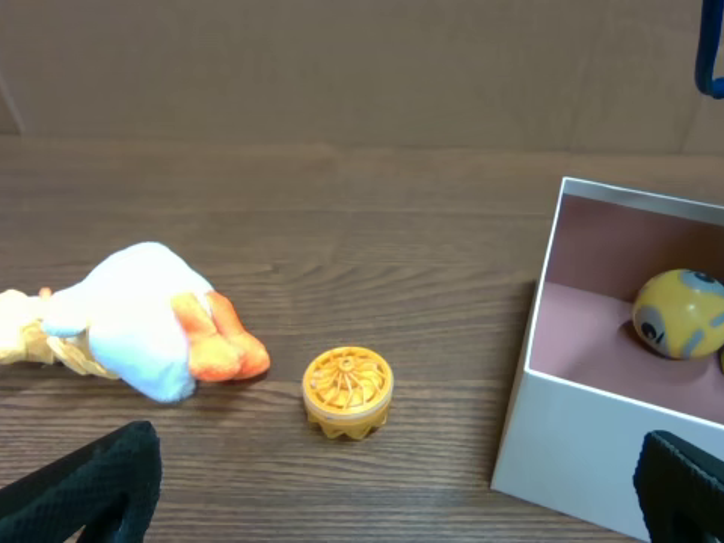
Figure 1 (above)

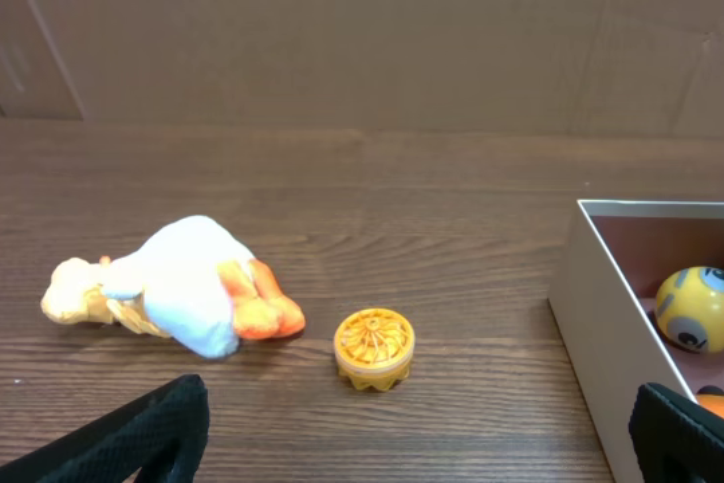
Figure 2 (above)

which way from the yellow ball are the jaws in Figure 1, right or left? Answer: left
